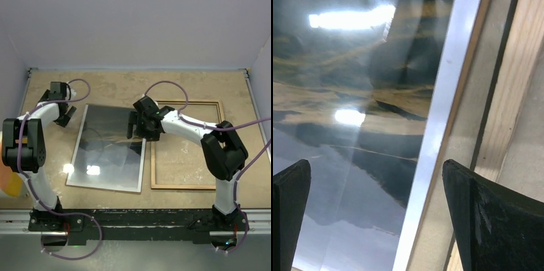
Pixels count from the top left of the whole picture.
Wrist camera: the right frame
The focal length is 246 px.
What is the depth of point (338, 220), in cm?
24.5
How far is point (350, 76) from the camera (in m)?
0.169
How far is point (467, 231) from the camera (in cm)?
11.0
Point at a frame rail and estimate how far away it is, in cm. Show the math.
Pixel: (514, 101)
Opposite edges: (496, 81), (526, 91)
Size in the image = √((526 − 496)² + (91 − 81)²) = 32 px
True size ≈ 1.8 cm
Distance from the camera = focal length × true size ÷ size in the image = 246 × 1.8 ÷ 32 = 13.8 cm
